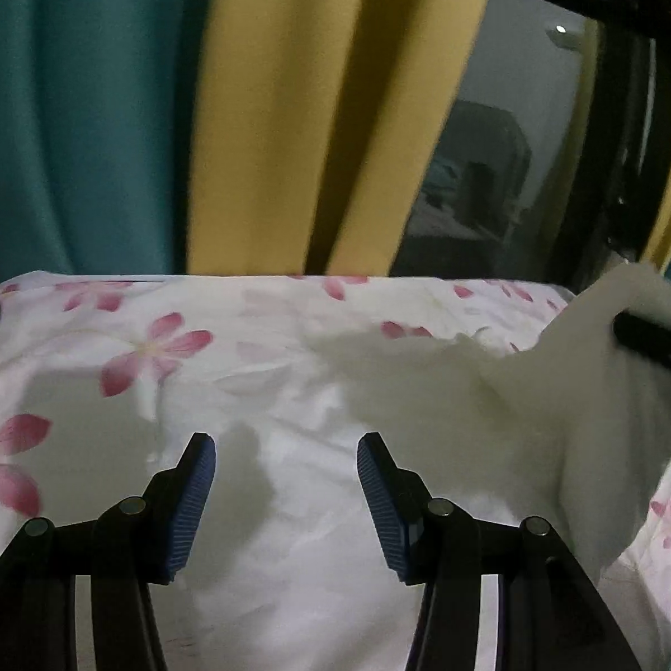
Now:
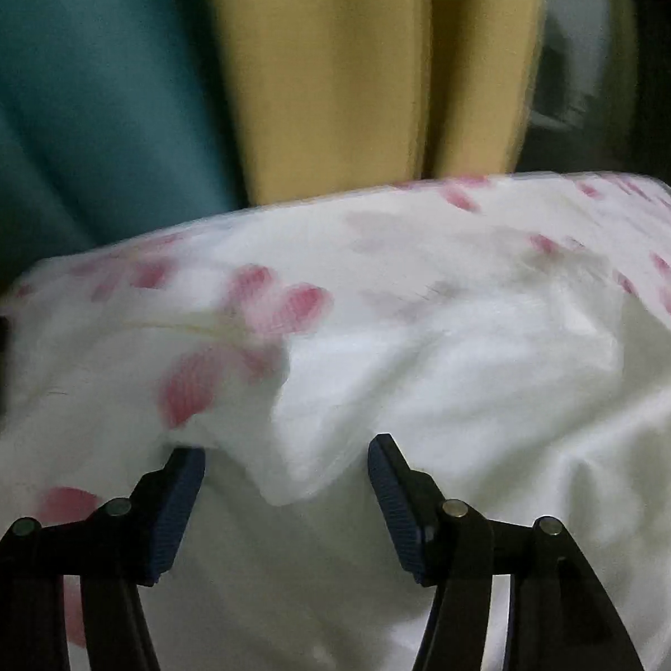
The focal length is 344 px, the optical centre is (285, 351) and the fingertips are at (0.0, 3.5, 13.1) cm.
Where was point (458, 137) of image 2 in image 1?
[350, 242]
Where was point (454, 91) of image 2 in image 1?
[347, 211]
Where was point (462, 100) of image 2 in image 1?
[354, 217]
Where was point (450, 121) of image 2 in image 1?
[345, 230]
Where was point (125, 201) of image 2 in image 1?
[99, 239]
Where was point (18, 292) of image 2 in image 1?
[10, 287]
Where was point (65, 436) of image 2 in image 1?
[30, 389]
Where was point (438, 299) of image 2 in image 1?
[290, 355]
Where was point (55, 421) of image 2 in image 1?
[25, 378]
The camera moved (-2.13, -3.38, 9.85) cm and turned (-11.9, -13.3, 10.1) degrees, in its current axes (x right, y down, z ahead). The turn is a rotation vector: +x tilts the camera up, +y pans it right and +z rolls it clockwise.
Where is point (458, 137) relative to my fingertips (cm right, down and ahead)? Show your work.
Same point in image 1: (350, 242)
Lens distortion: too large to triangulate
Estimated depth ≈ 21.3 cm
Right of the camera ≈ 14.0 cm
Down from the camera ≈ -17.3 cm
Offset = (right, down, depth) − fingertips = (14.0, -17.3, 21.3) − (0.0, 3.5, 13.1) = (14.0, -20.8, 8.2) cm
Would closing now pinch that exact spot? no
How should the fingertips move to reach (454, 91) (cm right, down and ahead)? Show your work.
Same point in image 1: (347, 211)
Lens distortion: too large to triangulate
Estimated depth ≈ 17.7 cm
Right of the camera ≈ 12.5 cm
Down from the camera ≈ -19.3 cm
Offset = (right, down, depth) − fingertips = (12.5, -19.3, 17.7) − (0.0, 3.5, 13.1) = (12.5, -22.8, 4.6) cm
Would closing now pinch that exact spot? no
